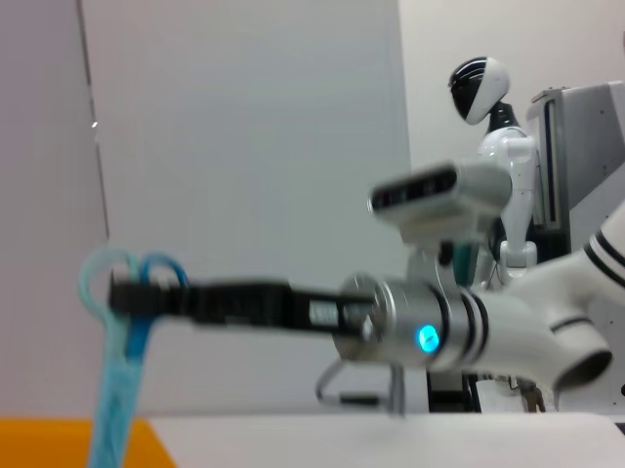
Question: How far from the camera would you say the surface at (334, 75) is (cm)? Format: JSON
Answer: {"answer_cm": 71.0}

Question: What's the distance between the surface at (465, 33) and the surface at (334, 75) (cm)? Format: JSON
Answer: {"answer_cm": 189.8}

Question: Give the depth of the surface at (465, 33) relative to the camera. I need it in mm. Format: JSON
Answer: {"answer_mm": 2400}

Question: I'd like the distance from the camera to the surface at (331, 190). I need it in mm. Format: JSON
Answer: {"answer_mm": 730}

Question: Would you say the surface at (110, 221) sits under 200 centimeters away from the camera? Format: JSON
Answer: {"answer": true}

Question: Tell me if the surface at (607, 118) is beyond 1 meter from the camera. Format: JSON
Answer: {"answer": true}

